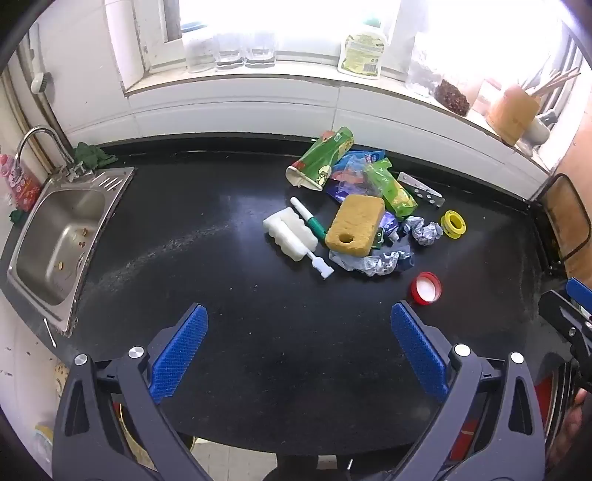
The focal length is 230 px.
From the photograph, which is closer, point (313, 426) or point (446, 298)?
point (313, 426)

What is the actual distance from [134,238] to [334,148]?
15.21 inches

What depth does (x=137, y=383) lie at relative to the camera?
4.9 centimetres

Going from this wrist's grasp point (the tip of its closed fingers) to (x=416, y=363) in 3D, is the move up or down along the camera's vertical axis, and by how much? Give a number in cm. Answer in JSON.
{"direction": "down", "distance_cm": 1.9}

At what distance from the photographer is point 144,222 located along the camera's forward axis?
1.138 feet

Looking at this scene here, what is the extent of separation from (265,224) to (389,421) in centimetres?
34.1

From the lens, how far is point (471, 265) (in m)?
0.345

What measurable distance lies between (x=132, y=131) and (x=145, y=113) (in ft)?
0.254

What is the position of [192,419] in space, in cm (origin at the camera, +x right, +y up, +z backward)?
(-13.7, -23.6, -20.6)

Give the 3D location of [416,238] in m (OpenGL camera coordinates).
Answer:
(0.205, 0.003, -0.351)

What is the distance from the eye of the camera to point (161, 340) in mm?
76

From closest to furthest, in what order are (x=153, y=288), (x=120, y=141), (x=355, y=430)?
(x=355, y=430)
(x=153, y=288)
(x=120, y=141)

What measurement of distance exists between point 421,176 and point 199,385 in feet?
1.853

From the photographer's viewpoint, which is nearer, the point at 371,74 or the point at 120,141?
the point at 371,74

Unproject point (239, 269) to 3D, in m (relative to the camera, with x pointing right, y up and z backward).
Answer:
(-0.082, -0.042, -0.318)

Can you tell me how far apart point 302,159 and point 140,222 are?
1.025ft

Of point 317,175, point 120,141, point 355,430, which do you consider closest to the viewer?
point 355,430

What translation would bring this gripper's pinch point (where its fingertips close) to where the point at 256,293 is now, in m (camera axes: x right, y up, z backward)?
(-0.055, -0.038, -0.173)

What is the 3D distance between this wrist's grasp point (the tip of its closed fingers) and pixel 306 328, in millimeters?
174

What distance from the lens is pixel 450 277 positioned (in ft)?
1.085

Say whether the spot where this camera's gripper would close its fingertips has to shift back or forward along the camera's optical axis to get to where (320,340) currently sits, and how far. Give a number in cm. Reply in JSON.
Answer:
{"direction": "forward", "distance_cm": 14.6}

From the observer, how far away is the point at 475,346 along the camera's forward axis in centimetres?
26.8

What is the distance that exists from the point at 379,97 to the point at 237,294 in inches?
15.53

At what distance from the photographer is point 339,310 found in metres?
0.299

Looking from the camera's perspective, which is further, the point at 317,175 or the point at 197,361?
the point at 317,175

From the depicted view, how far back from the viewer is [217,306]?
0.950 ft

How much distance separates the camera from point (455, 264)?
0.344 m
